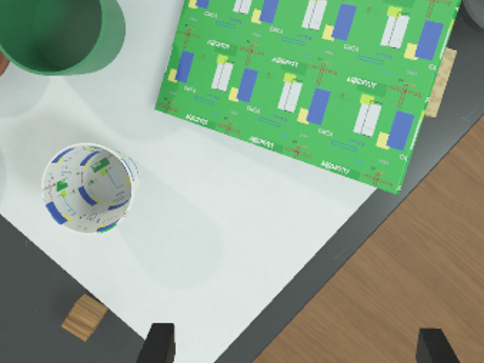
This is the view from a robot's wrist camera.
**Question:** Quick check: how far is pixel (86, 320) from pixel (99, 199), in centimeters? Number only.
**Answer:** 11.3

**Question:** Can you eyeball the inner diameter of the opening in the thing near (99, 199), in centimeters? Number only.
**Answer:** 7.3

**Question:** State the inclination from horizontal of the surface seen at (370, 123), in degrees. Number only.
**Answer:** 28

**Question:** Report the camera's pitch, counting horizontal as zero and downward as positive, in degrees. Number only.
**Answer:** 81

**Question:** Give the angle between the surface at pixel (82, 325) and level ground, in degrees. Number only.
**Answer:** 0

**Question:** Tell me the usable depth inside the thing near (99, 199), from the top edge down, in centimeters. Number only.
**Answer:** 7.1

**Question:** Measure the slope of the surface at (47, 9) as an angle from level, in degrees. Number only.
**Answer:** 0

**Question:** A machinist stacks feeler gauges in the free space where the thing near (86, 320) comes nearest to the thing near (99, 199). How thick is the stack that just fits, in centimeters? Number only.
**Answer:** 8.8

